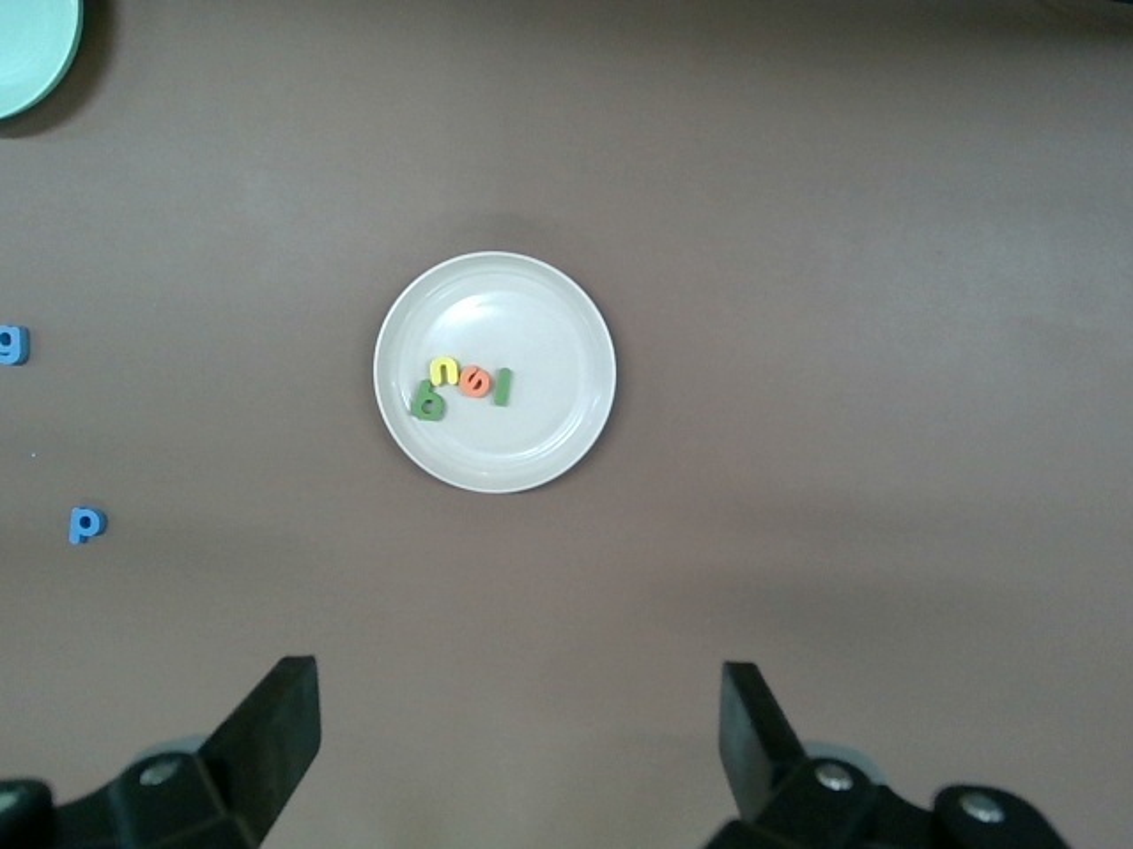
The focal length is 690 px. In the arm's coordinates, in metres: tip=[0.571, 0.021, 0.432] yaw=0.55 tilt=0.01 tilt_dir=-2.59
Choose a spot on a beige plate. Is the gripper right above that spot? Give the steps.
Beige plate: pixel (533, 443)
Where the gripper would land: (556, 439)
Error right in the image ≈ -0.020 m
Error up in the image ≈ -0.003 m
Image right, in the arm's axes = (cos(yaw), sin(yaw)) = (cos(0.55), sin(0.55)) = (0.853, 0.523)
Image up, in the arm's axes = (-sin(yaw), cos(yaw)) = (-0.523, 0.853)
Move = error right · image right + error up · image up = -0.020 · (0.853, 0.523) + (-0.003) · (-0.523, 0.853) = (-0.015, -0.013) m
Goal = tip + move = (0.571, 0.021) + (-0.015, -0.013) = (0.556, 0.008) m
Length of the move = √((-0.015)² + (-0.013)²) = 0.01985 m
Lined up (within 0.02 m)? 0.01985 < 0.02, so yes
